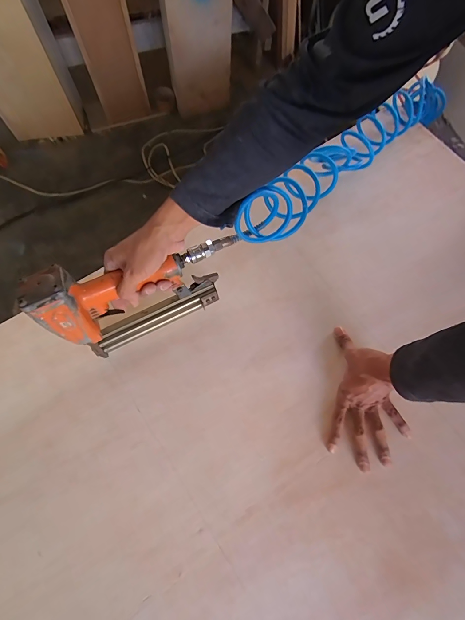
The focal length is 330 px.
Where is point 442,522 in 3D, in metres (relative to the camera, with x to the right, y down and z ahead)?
(0.305, 0.309, 0.474)

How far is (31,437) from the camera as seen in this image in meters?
0.49

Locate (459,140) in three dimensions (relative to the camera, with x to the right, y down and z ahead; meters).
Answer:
(0.894, -0.667, 1.287)

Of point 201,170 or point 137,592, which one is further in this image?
point 137,592

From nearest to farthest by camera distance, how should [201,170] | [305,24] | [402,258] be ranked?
[201,170] → [402,258] → [305,24]

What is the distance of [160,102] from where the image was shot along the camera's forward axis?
1.27 metres

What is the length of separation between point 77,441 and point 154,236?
0.33 m

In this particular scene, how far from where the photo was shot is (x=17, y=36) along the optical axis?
0.98 metres

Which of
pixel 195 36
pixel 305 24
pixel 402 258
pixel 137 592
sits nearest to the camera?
pixel 137 592

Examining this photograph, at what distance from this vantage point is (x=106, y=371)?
526 millimetres

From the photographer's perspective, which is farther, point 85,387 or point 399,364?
point 85,387

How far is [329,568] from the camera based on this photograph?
451mm

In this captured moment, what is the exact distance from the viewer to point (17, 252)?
1.12 m

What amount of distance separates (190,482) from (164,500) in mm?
42

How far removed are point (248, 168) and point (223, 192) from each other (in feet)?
0.13

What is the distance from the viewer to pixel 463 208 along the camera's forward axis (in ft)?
2.15

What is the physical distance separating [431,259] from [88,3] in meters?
1.14

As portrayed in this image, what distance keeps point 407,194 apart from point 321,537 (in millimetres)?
645

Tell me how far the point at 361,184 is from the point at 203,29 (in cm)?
77.8

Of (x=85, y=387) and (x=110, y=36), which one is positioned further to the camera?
(x=110, y=36)

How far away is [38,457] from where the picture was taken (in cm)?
47.9

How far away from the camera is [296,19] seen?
4.261 ft

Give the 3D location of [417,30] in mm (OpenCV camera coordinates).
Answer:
(146, -220, 257)
